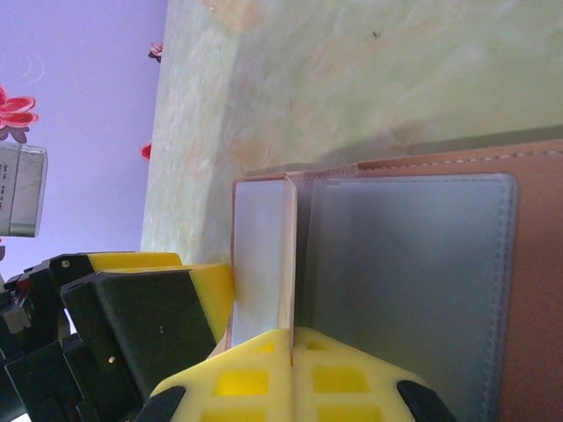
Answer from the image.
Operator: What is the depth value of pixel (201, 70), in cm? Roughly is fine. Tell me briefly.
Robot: Pixel (201, 70) lies at roughly 30 cm from the camera.
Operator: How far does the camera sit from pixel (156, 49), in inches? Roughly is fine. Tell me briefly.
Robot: Seen from the camera, pixel (156, 49) lies at a depth of 24 in.
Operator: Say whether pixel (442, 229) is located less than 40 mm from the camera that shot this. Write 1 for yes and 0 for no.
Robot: 0
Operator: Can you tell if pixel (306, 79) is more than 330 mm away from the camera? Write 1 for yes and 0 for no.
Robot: 0
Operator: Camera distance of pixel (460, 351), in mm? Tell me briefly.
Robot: The camera sees pixel (460, 351) at a depth of 75 mm.
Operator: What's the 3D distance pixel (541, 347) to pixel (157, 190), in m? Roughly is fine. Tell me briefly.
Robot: The distance of pixel (541, 347) from pixel (157, 190) is about 0.44 m.
